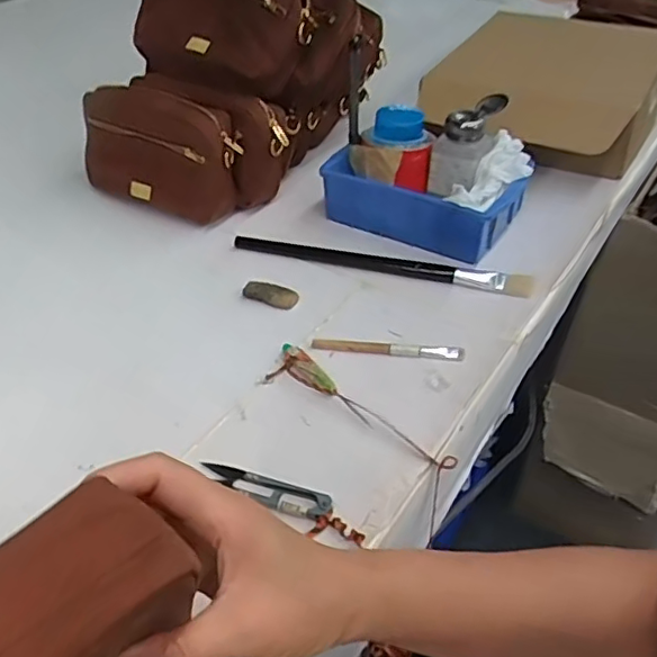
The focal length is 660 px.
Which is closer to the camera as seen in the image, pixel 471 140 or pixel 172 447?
pixel 172 447

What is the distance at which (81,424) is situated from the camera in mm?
520

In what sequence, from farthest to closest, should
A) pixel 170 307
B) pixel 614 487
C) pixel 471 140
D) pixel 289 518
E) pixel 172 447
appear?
pixel 614 487 → pixel 471 140 → pixel 170 307 → pixel 172 447 → pixel 289 518

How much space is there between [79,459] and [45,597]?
0.304m

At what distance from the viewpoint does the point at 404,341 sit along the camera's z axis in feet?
1.882

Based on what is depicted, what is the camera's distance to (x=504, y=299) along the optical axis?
0.628 metres

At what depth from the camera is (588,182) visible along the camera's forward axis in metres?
0.829

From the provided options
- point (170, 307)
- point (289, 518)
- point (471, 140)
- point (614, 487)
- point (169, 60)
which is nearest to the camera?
point (289, 518)

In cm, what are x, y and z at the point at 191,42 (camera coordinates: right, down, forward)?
(-15.5, -32.4, 74.5)

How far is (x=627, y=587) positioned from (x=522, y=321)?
0.920 ft

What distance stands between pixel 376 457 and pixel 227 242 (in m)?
0.322

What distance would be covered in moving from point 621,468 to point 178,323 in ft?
2.671

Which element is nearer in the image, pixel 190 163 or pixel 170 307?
pixel 170 307

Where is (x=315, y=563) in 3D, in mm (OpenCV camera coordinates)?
(-6, 104, 291)

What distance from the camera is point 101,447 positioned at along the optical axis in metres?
0.496

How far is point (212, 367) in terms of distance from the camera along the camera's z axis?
567mm

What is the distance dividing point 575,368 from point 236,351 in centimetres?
63.0

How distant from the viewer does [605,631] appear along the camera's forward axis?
0.347 metres

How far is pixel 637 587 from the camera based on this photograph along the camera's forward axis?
14.56 inches

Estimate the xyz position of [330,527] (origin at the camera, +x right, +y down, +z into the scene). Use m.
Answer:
(0.001, 0.132, 0.437)

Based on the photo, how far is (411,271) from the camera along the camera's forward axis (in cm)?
65.4

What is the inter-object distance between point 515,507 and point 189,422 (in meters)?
0.831

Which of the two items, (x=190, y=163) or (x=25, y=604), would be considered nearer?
(x=25, y=604)
